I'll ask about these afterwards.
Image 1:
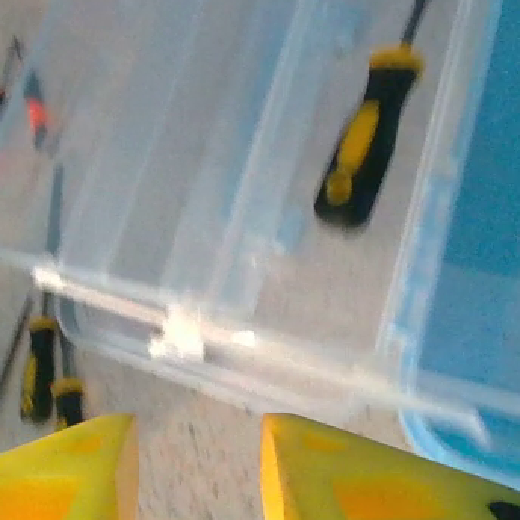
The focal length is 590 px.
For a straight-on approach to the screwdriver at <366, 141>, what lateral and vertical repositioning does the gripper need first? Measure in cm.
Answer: right by 5.1, up by 1.6
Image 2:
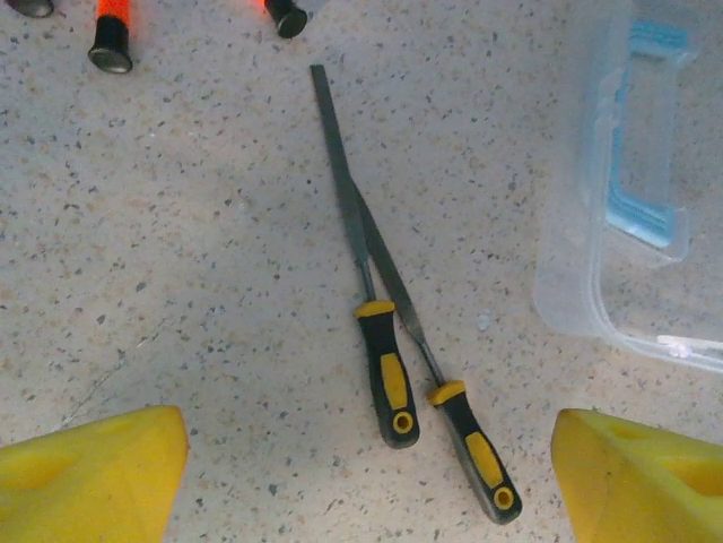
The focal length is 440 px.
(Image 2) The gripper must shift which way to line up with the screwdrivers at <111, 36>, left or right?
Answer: left
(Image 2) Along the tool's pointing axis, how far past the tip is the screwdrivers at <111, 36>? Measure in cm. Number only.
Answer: 13.0
